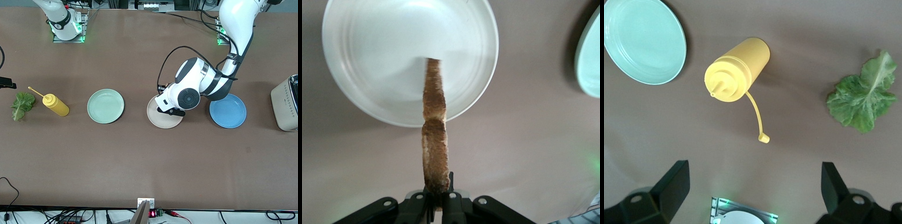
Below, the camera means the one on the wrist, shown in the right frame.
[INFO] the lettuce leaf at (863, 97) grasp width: 10.1 centimeters
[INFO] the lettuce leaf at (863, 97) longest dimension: 15.9 centimeters
